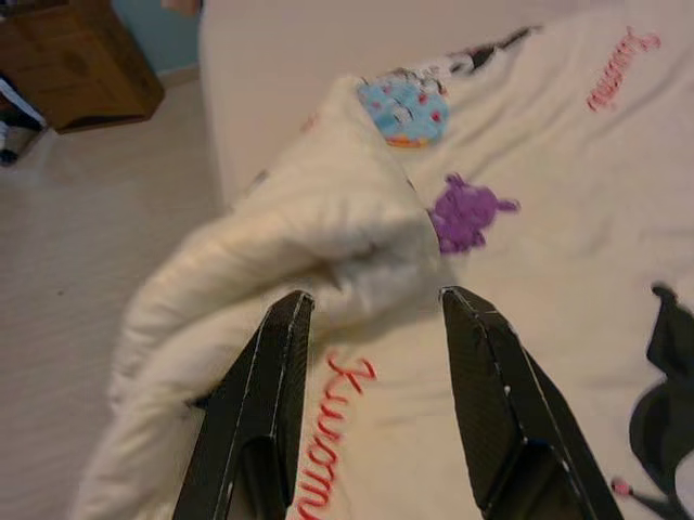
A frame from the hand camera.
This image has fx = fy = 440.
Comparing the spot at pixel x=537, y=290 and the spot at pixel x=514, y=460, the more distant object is the spot at pixel x=537, y=290.
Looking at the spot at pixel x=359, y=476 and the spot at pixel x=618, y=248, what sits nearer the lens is the spot at pixel x=359, y=476.
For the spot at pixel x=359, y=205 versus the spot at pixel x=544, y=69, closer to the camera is the spot at pixel x=359, y=205.
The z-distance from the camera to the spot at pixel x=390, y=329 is 37.9 centimetres.
